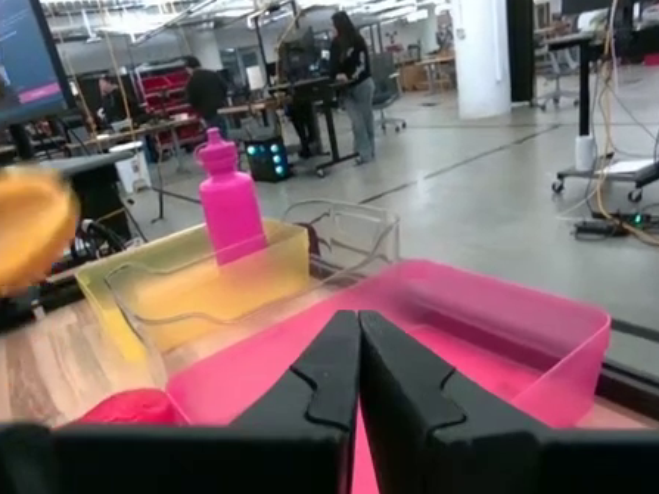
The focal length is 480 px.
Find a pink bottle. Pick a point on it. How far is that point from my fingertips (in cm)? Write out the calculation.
Where the fingertips would meet: at (357, 327), depth ≈ 10.9 cm
Pink bottle: at (227, 188), depth ≈ 60.3 cm
Forward = object depth - fingertip depth = 60.3 - 10.9 = 49.4 cm
Right of the fingertips ≈ -11.6 cm
Down from the fingertips ≈ -9.2 cm
Distance = √(forward² + right² + down²) = √(49.4² + (-11.6)² + (-9.2)²) = 51.6 cm
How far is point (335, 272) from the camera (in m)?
0.586
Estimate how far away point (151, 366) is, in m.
0.474
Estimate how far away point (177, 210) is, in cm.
492.3
